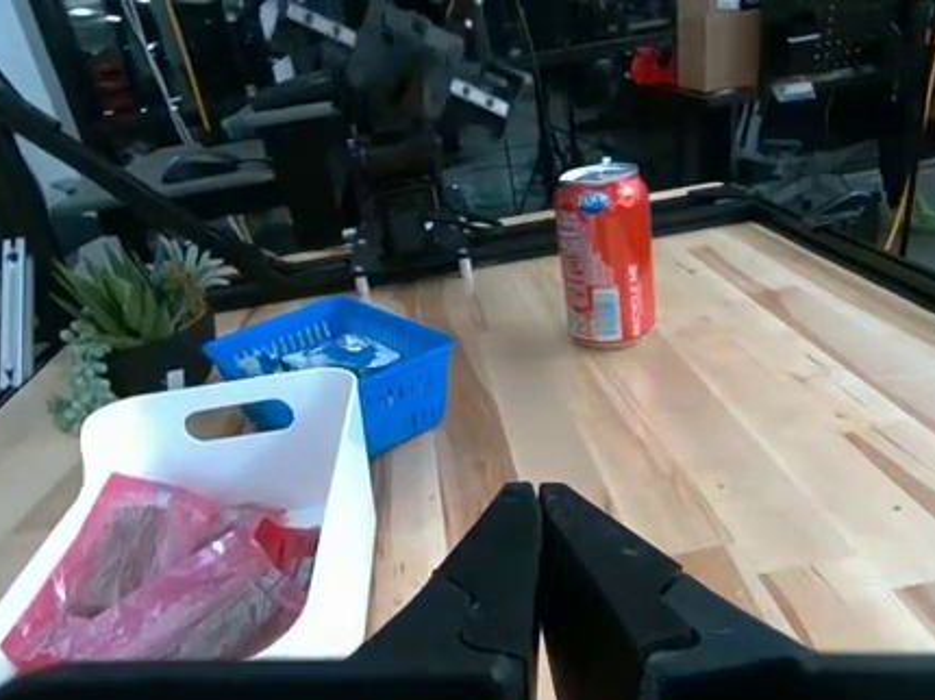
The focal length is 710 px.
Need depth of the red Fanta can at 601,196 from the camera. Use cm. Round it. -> 47 centimeters
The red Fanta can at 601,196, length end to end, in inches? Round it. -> 5 inches
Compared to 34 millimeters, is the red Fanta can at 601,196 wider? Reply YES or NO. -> YES
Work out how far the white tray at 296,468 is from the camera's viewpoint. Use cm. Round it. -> 42 centimeters
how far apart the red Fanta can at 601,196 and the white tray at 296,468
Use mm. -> 263 millimeters
